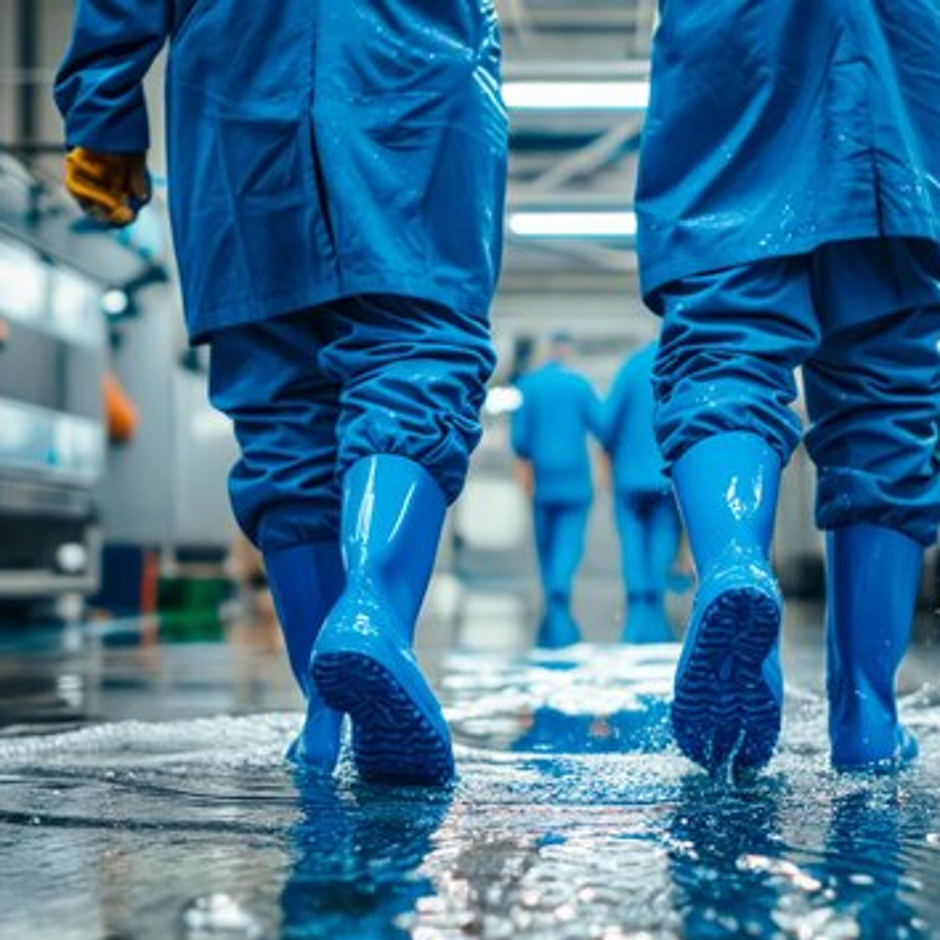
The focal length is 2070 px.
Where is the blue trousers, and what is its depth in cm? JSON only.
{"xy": [843, 370], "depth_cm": 238.3}
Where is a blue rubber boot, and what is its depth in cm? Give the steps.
Pixel: (731, 606)
Opposite edges: (728, 766), (731, 434)
Span in the image = sqrt((731 - 728)**2 + (766 - 434)**2) = 332 px
Actual span ~ 33.8 cm
Distance = focal length * actual span / span in the image = 2070 * 33.8 / 332 = 210.7 cm
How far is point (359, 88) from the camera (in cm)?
221.1
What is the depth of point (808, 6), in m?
2.267
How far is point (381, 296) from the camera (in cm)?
223.4
